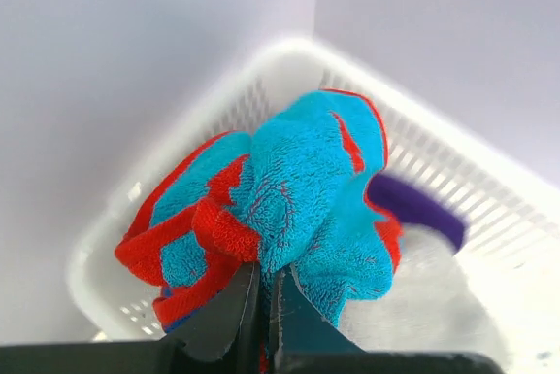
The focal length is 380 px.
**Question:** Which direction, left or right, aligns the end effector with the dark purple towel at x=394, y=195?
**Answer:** To bring the tool in line with the dark purple towel, nudge it right.

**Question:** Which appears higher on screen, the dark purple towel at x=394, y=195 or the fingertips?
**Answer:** The dark purple towel at x=394, y=195 is higher in the picture.

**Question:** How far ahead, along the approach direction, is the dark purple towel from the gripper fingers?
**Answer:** Counting only the direction the gripper points, the dark purple towel is ahead of the jaw tips by 14.1 cm.

